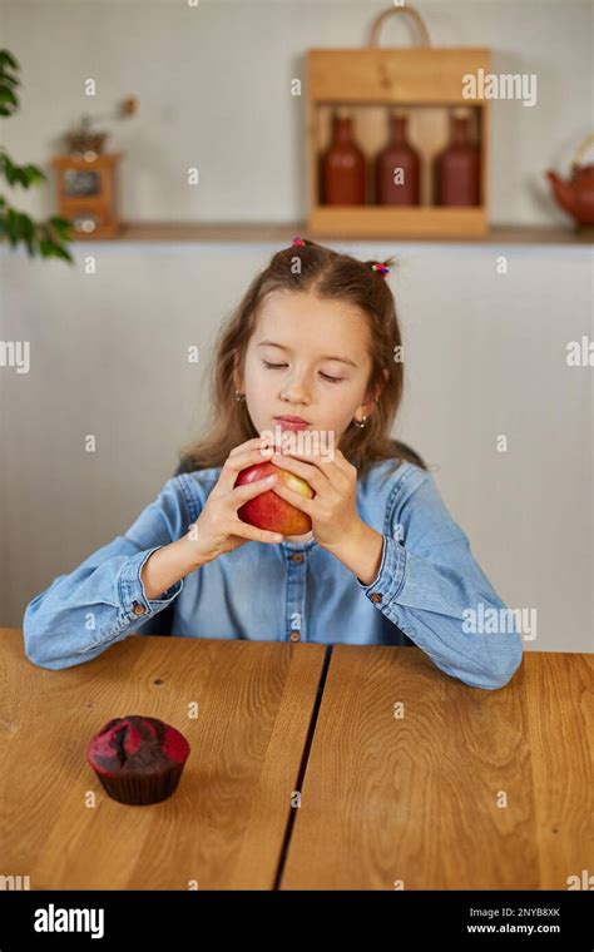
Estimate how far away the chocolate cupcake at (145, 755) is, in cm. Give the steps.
Edges: (87, 753), (189, 753)
Physical size ≈ 10.4 cm
Apparent size = 189 − 87 = 102 px
Focal length ≈ 1200 px
Distance from the camera = focal length × physical size ÷ apparent size = 1200 × 10.4 ÷ 102 = 122.4 cm
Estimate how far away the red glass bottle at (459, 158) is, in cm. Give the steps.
Edges: (457, 109), (456, 208)
Physical size ≈ 24.8 cm
Apparent size = √((457 − 456)² + (208 − 109)²) = 99 px
Distance from the camera = focal length × physical size ÷ apparent size = 1200 × 24.8 ÷ 99 = 300.6 cm
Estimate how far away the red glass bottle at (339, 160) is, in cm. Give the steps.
Edges: (342, 115), (342, 207)
Physical size ≈ 23.2 cm
Apparent size = 207 − 115 = 92 px
Distance from the camera = focal length × physical size ÷ apparent size = 1200 × 23.2 ÷ 92 = 302.6 cm
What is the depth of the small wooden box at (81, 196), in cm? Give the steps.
Edges: (88, 153), (87, 240)
Physical size ≈ 22.3 cm
Apparent size = √((88 − 87)² + (240 − 153)²) = 87 px
Distance from the camera = focal length × physical size ÷ apparent size = 1200 × 22.3 ÷ 87 = 307.6 cm
